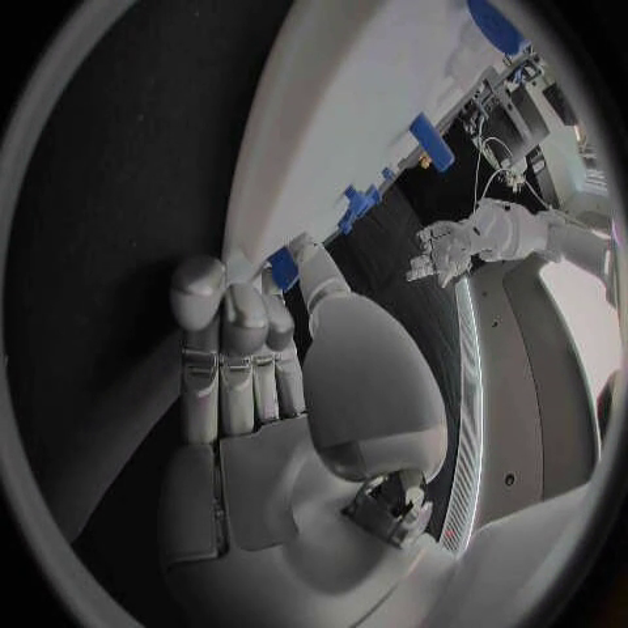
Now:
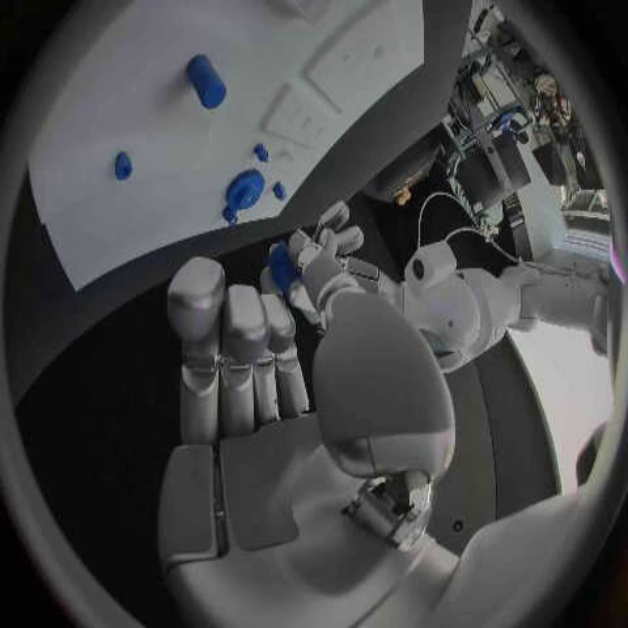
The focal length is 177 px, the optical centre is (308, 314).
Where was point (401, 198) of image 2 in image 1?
[424, 162]
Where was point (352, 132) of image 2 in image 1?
hidden
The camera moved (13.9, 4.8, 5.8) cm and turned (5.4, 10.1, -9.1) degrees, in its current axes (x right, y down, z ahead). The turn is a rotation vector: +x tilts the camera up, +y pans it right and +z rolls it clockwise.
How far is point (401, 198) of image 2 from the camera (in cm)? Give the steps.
Match in image 1: (424, 162)
Lens distortion: too large to triangulate
Depth by eye ≈ 175.4 cm
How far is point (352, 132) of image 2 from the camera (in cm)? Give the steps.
Match in image 1: hidden, so can't triangulate
Depth by eye ≈ 25.6 cm
